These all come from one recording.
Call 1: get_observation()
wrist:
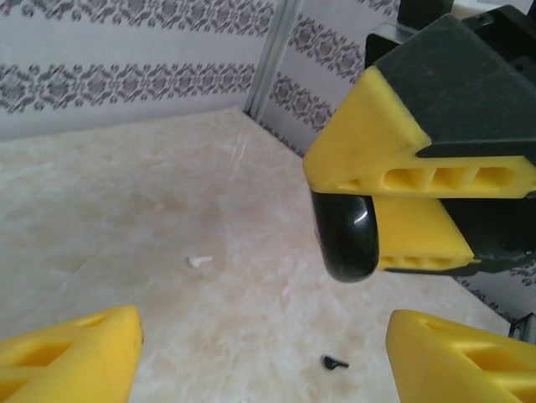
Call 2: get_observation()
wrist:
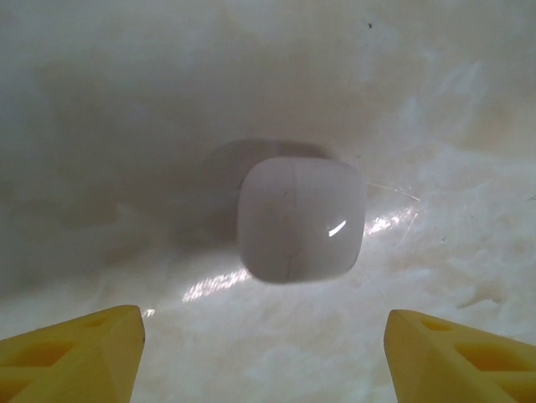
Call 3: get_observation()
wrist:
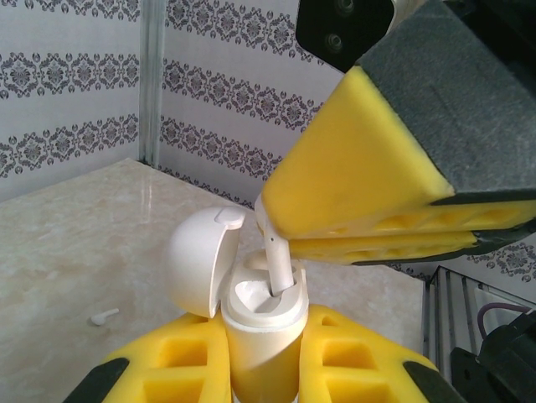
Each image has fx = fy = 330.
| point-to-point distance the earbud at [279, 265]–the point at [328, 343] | 0.9 inches |
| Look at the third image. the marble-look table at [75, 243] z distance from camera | 20.1 inches |
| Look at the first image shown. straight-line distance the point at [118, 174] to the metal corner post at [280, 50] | 19.0 inches |
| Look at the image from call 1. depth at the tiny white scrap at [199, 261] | 16.9 inches |
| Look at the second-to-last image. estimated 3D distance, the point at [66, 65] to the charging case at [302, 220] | 3.5 inches |
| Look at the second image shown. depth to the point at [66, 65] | 4.0 inches |
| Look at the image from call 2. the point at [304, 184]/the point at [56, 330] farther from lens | The point at [304, 184] |
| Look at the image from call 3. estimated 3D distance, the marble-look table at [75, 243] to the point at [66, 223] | 2.4 inches |
